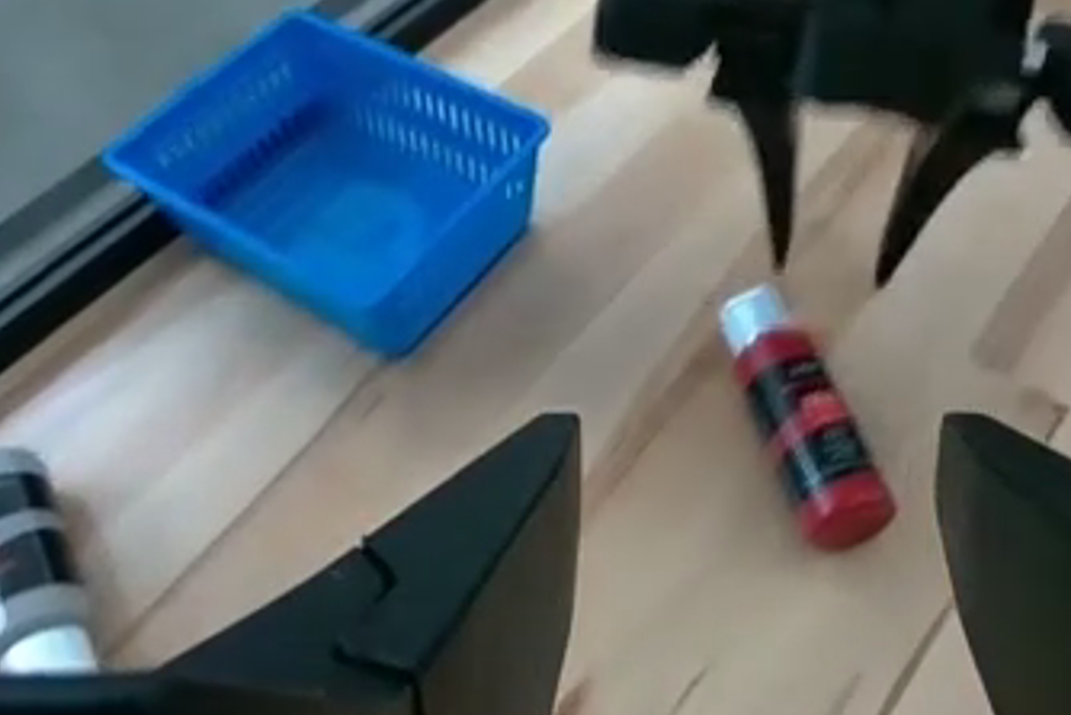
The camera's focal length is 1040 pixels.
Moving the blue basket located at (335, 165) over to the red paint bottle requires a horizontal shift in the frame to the right.
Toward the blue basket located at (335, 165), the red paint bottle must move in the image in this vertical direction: up.
